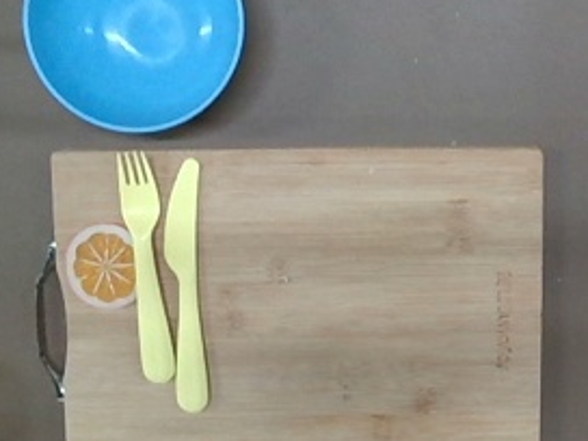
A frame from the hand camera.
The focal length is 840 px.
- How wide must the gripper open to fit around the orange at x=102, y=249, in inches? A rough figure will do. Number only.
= 2
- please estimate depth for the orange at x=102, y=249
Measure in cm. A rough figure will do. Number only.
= 56
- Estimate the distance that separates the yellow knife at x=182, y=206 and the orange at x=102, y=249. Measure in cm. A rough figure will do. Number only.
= 6
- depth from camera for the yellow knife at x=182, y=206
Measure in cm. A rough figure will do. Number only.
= 56
